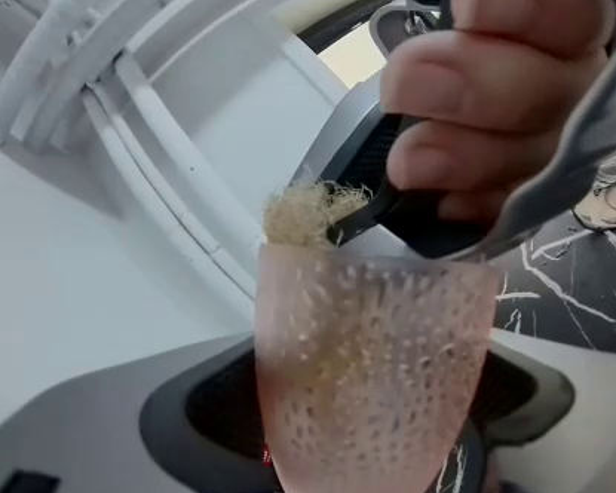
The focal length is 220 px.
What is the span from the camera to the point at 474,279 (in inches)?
2.46

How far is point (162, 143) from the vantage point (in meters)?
0.682

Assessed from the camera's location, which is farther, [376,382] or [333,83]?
[333,83]

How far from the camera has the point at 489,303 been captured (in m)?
0.063

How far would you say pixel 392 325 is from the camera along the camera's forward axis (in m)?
0.069

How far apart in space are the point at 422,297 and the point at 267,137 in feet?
3.045

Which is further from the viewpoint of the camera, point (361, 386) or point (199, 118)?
point (199, 118)

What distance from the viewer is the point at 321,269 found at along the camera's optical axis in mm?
73

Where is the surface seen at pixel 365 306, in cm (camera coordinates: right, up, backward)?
(1.8, -2.0, -7.0)

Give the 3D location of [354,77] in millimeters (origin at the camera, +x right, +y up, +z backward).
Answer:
(229, 986, -1078)

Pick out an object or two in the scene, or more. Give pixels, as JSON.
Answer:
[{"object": "scrubber", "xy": [313, 213]}]

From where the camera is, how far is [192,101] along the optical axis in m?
0.835

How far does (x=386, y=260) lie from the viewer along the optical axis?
6.7 cm

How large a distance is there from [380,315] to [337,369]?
0.025m

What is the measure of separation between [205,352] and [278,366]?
0.031 metres

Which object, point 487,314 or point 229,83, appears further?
point 229,83

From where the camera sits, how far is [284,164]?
866 millimetres

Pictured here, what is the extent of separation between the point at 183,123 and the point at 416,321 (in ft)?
3.652
